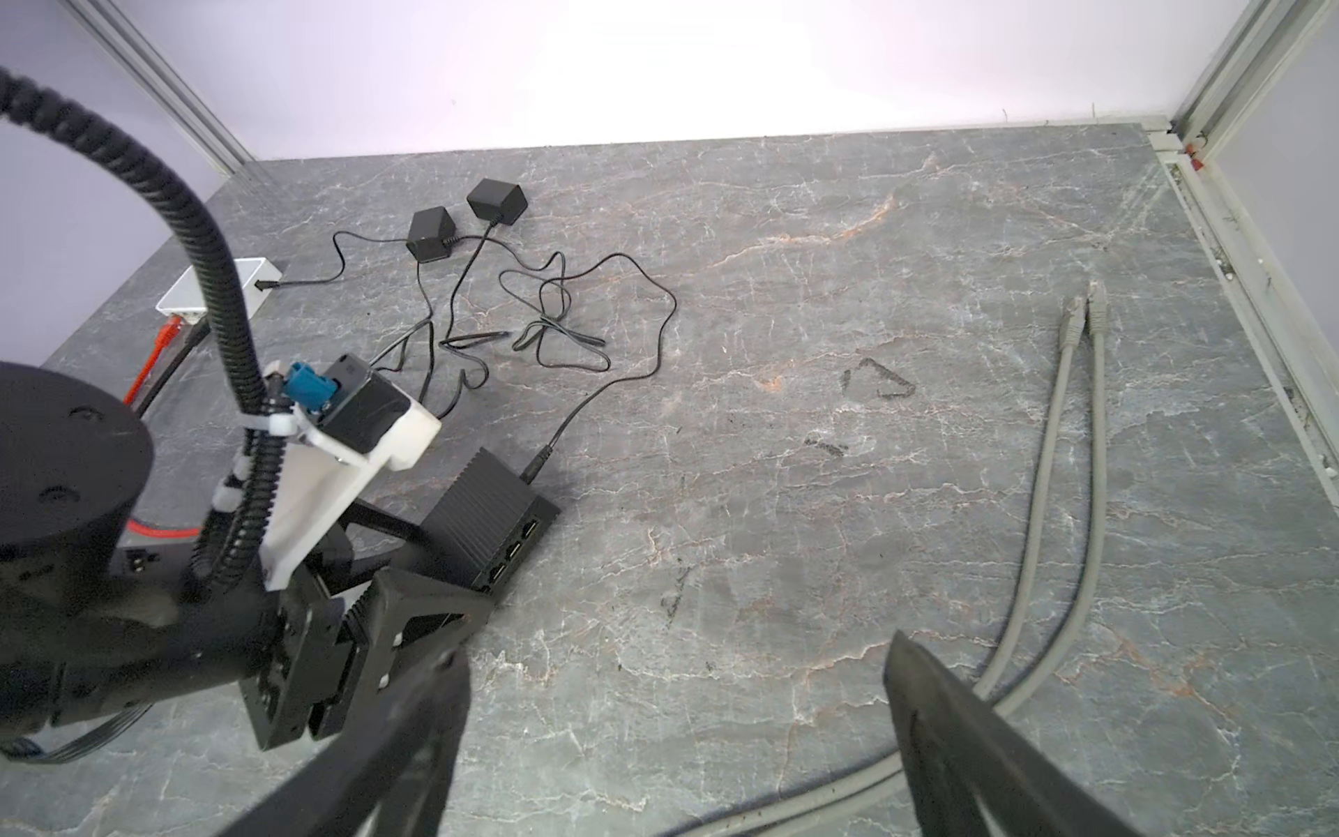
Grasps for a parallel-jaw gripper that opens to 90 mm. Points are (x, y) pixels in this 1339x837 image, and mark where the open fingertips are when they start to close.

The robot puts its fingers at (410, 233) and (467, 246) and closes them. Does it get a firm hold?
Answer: Yes

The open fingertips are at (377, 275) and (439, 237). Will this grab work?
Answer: No

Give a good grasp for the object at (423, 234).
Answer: [[404, 260], [465, 223]]

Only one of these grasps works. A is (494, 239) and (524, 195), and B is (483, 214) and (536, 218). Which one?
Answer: A

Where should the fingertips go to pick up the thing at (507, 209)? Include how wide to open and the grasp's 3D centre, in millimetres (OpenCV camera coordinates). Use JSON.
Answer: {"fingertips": [[469, 224], [532, 197]], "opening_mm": 73, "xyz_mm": [-190, -194, 510]}

